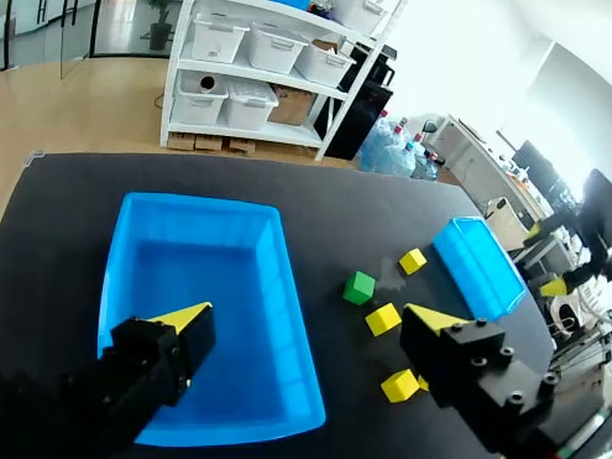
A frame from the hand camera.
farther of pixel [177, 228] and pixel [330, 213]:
pixel [330, 213]
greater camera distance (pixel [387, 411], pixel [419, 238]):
pixel [419, 238]
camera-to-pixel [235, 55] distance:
44 inches
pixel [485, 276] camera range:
16 inches
